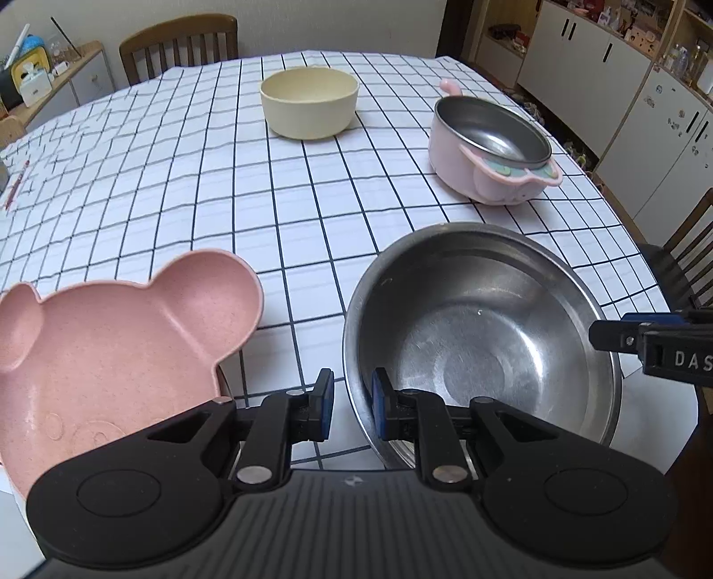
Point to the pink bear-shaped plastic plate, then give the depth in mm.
112,348, 178 mm
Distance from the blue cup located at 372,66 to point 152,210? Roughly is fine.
I don't see any blue cup in this image.
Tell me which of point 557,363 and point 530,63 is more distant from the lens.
point 530,63
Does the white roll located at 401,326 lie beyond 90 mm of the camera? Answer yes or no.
This image doesn't seem to have a white roll in it.
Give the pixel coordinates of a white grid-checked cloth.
178,187
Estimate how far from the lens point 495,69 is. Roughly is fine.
roughly 2157 mm
